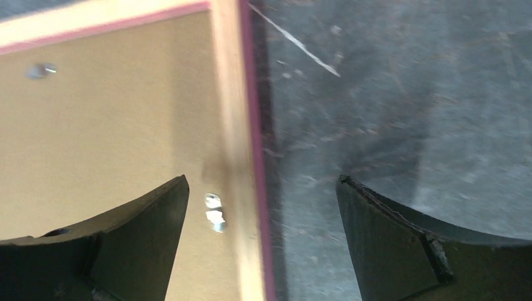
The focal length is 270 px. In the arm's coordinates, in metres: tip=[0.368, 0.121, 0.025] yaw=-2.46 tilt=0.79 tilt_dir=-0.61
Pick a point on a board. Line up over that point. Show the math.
Board: at (113, 138)
Where the gripper would land: (269, 175)
Offset right in the picture ≈ -0.114 m
Offset up in the picture ≈ 0.020 m
Picture right, in the arm's axes = (cos(yaw), sin(yaw)) = (cos(-2.46), sin(-2.46)) = (-0.777, -0.630)
Picture up, in the arm's axes = (-sin(yaw), cos(yaw)) = (0.630, -0.777)
Move = offset right * picture right + offset up * picture up = -0.114 * (-0.777, -0.630) + 0.020 * (0.630, -0.777) = (0.101, 0.056) m
Target = tip + move = (0.368, 0.121) + (0.101, 0.056) = (0.469, 0.177) m
Distance to move = sqrt(0.101^2 + 0.056^2) = 0.115 m
Lined up already (within 0.02 m)? 0.115 >= 0.02, so no
